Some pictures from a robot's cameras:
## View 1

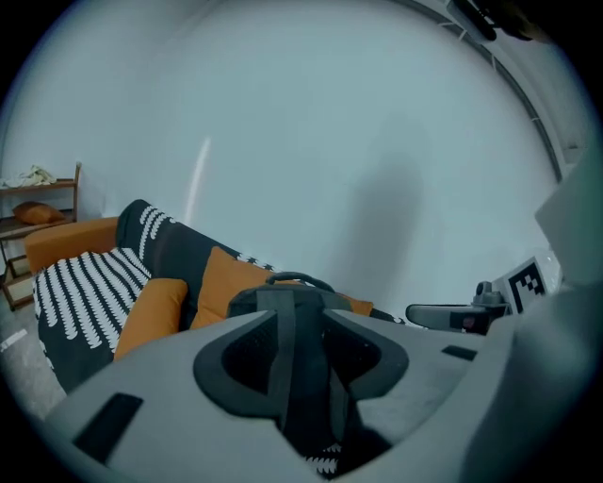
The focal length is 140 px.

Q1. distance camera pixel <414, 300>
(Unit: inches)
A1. About 19.4 inches.

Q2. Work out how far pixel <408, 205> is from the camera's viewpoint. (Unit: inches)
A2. About 17.1 inches.

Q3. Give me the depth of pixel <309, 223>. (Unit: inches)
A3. About 19.1 inches.

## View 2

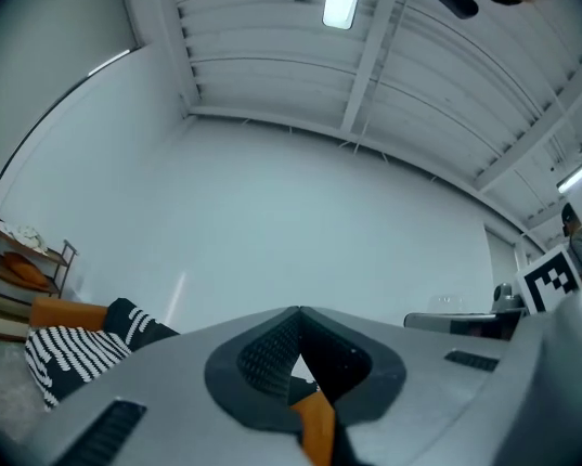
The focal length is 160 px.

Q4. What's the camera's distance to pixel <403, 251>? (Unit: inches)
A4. About 47.8 inches.

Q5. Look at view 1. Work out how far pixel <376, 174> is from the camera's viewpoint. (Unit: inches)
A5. About 16.9 inches.

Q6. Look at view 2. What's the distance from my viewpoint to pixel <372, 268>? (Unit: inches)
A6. About 45.3 inches.

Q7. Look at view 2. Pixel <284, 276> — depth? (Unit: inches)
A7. About 43.4 inches.

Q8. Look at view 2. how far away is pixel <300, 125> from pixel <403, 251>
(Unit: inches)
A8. About 62.9 inches.

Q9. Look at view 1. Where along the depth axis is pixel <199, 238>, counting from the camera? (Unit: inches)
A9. About 20.5 inches.

